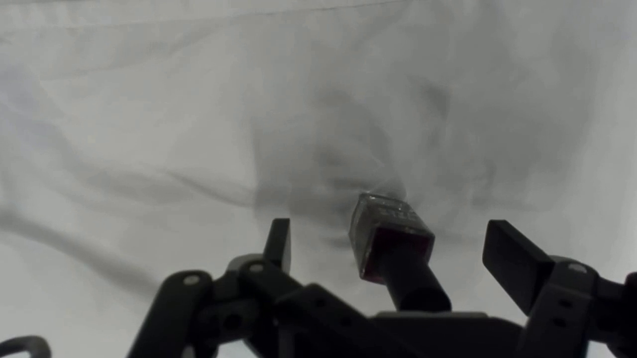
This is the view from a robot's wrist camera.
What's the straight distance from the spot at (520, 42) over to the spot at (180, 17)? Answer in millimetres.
159 millimetres
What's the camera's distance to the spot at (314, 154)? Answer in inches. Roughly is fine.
7 inches
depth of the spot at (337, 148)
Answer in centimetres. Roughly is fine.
18 centimetres
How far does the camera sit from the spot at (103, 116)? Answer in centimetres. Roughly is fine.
18 centimetres
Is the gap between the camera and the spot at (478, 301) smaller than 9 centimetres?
no
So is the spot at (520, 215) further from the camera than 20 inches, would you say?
no
